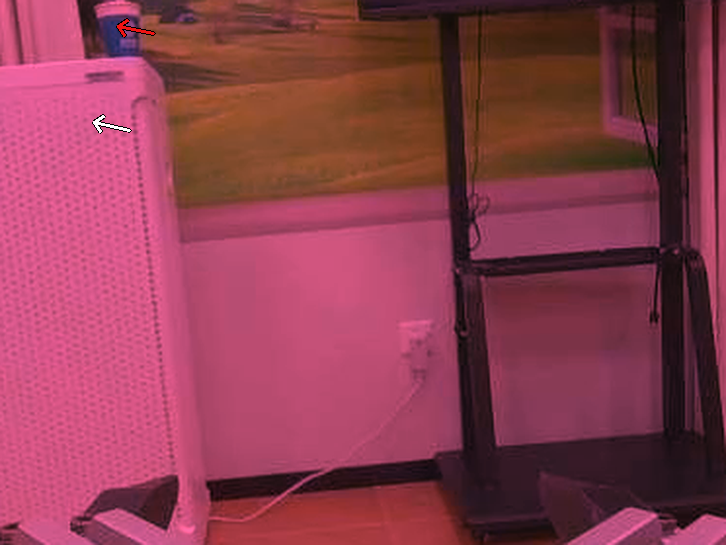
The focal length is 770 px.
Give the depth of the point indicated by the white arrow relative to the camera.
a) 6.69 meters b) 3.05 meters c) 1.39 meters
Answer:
c
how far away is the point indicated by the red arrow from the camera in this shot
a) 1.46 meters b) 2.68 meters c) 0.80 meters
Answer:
a
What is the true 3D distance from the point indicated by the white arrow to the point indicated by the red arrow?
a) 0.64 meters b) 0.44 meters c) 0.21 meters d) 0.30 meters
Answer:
c
